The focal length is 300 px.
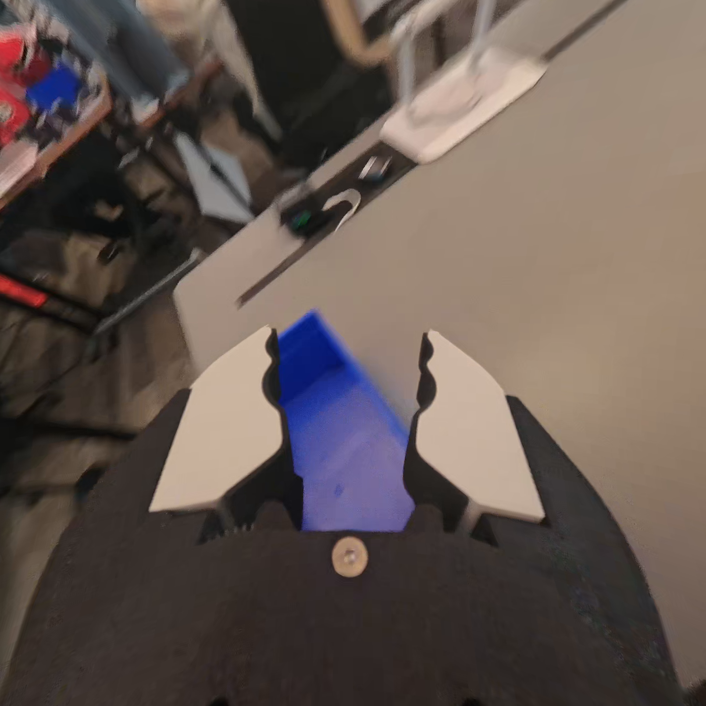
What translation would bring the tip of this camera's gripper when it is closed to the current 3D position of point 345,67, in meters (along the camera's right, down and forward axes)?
(-0.026, -1.027, 0.932)

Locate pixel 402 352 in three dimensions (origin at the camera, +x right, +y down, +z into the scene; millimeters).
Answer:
(61, 0, 365)

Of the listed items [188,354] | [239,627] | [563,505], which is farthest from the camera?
[188,354]

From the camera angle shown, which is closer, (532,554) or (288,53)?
(532,554)

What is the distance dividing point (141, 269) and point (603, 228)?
2704mm

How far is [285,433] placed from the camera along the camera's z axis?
0.249 feet

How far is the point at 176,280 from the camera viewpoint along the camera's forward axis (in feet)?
6.48

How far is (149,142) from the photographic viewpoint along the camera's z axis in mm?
2545

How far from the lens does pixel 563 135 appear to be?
1.319 feet

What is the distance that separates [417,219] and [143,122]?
4.539 feet

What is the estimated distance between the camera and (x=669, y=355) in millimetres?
268

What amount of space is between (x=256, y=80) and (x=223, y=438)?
1281mm

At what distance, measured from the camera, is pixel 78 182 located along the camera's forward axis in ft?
4.17

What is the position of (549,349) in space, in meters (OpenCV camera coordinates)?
(0.202, -0.003, 0.306)

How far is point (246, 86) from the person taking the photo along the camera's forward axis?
3.247 feet

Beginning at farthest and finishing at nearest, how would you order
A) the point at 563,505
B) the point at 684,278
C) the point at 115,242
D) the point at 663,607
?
the point at 115,242
the point at 684,278
the point at 663,607
the point at 563,505

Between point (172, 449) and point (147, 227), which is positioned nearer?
point (172, 449)

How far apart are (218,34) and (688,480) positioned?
137.5 centimetres

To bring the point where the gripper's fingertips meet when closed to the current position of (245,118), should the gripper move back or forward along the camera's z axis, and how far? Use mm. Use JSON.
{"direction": "forward", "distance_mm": 1019}

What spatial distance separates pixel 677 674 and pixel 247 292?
1.979ft

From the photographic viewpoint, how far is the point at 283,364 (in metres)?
0.34

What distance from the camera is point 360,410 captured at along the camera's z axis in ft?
1.16

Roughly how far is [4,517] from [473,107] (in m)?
2.88

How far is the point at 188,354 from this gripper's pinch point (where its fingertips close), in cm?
176.0

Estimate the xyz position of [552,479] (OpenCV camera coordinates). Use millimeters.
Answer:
(45, 28, 67)

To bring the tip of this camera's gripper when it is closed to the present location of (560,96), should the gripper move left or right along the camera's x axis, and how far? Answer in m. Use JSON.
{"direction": "right", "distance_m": 0.303}

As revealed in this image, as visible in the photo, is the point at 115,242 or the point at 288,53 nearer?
the point at 288,53
